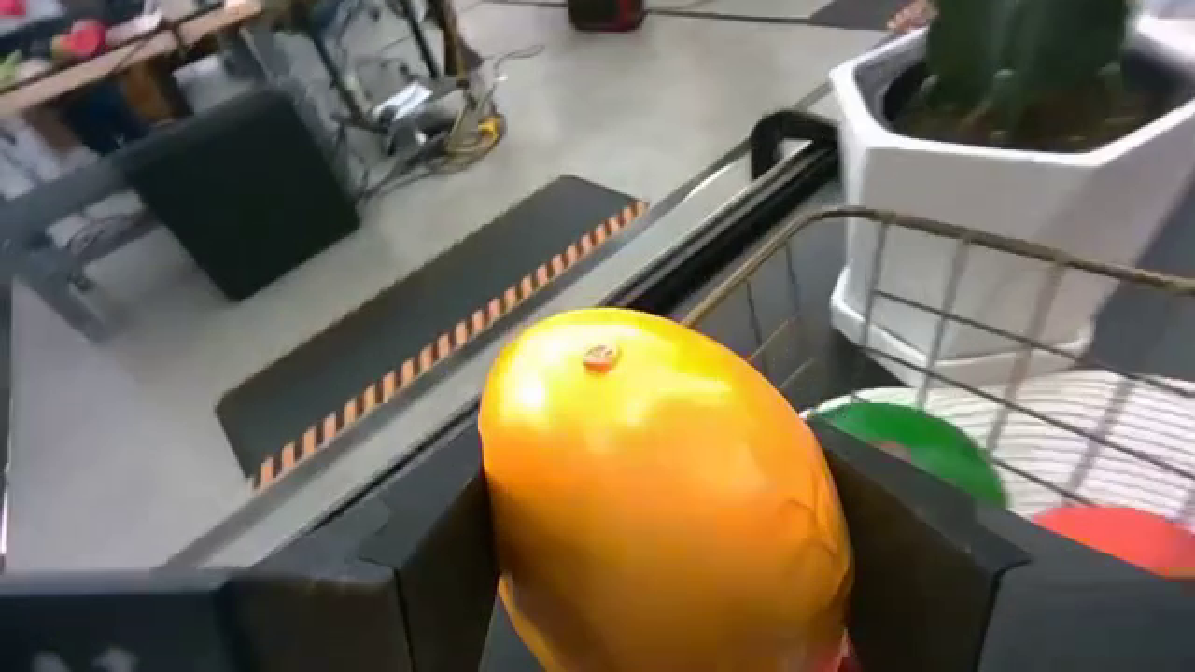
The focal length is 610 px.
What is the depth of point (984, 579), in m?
0.061
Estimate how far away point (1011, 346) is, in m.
0.275
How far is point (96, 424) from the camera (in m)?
1.844
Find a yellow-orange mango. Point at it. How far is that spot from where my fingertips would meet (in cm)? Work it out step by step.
Where the fingertips would meet: at (659, 447), depth ~ 11.0 cm
Yellow-orange mango: at (652, 465), depth ~ 7.5 cm
Ahead = object depth - fingertip depth = 7.5 - 11.0 = -3.5 cm
Right of the fingertips ~ -0.4 cm
Down from the fingertips ~ -0.4 cm
Distance = sqrt(ahead**2 + right**2 + down**2) = sqrt((-3.5)**2 + (-0.4)**2 + (-0.4)**2) = 3.5 cm
